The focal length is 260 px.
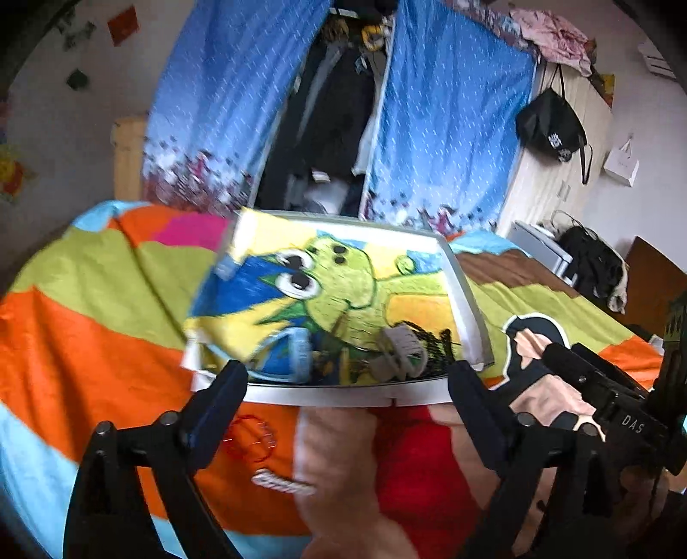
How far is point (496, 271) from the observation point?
521 millimetres

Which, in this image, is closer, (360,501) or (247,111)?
(360,501)

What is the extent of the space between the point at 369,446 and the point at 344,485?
50mm

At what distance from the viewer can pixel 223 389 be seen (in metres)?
0.082

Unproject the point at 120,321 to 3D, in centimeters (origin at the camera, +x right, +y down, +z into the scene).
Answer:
(-28.4, 4.0, 24.2)

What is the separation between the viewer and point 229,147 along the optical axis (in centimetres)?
84.6

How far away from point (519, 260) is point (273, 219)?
612 mm

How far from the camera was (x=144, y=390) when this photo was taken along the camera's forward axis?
199mm

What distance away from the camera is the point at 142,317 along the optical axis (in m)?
0.263

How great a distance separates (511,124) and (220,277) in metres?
1.230

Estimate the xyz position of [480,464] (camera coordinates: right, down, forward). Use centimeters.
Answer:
(16.7, 21.5, 24.0)

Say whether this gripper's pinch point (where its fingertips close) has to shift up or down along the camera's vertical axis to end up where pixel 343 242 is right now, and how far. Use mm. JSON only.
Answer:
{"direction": "up", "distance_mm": 109}

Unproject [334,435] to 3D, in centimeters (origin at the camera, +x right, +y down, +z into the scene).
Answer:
(-1.1, 14.9, 24.1)

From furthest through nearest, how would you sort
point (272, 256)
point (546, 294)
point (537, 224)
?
point (537, 224) → point (546, 294) → point (272, 256)

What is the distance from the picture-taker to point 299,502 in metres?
0.185

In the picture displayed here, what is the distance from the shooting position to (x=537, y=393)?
1.121ft

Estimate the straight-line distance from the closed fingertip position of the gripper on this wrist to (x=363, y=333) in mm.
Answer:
188

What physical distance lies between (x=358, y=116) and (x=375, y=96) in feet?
0.468

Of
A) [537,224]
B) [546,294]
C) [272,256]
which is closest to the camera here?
[272,256]

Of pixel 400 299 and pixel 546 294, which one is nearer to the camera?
pixel 400 299

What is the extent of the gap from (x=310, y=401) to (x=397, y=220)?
94.2 centimetres

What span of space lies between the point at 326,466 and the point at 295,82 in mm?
1097

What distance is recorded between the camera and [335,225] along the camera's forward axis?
40.5 cm

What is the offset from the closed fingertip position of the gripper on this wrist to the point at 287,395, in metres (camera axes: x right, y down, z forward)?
(-0.059, 0.074, 0.120)

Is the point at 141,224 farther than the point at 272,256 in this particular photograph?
Yes

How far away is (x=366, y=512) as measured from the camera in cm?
18.7

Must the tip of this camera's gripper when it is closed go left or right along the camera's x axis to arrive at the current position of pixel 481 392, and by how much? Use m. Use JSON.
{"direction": "right", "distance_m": 0.048}
